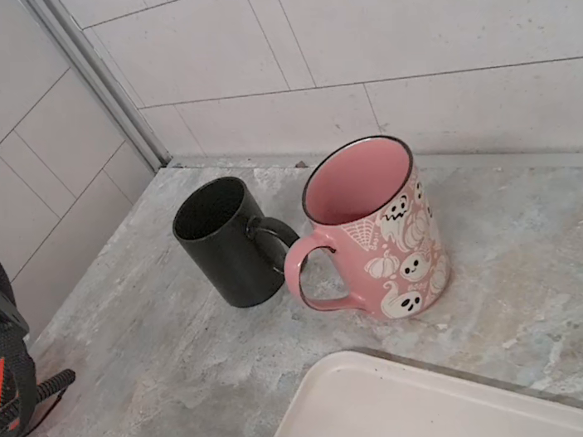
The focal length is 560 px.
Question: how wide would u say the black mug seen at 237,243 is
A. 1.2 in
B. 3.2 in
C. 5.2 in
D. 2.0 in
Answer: B

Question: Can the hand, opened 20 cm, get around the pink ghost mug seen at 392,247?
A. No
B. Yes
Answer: B

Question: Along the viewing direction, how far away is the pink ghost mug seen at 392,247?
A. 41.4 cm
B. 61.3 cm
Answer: A

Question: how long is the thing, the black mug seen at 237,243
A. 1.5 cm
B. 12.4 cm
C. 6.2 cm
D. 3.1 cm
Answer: B

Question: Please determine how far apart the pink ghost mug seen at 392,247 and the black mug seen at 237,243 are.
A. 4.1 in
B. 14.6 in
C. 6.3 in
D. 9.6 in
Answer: C

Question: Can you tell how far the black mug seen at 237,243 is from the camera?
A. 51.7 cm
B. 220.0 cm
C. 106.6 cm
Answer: A

